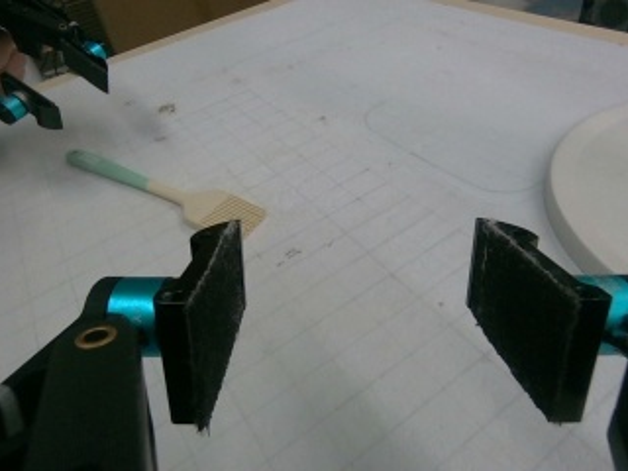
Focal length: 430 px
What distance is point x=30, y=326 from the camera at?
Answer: 9.0 in
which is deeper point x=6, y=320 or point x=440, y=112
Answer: point x=440, y=112
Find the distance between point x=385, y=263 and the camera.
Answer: 8.8 in
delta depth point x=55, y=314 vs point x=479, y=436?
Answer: 3.0 in
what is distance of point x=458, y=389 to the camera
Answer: 6.7 in
